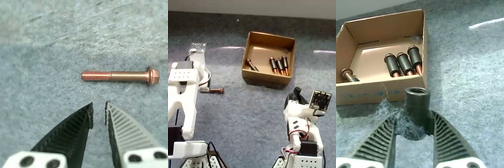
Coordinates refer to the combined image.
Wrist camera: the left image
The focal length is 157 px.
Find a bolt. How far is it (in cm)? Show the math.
Pixel: (120, 76)
Edge pixels: (81, 75), (159, 75)
Apparent span = 159 - 81 = 78 px
Physical span ≈ 7.6 cm
Distance = focal length × physical span / apparent span = 157 × 7.6 / 78 = 15.3 cm
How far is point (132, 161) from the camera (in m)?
0.070
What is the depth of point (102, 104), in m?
0.172
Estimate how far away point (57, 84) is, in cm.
16.8
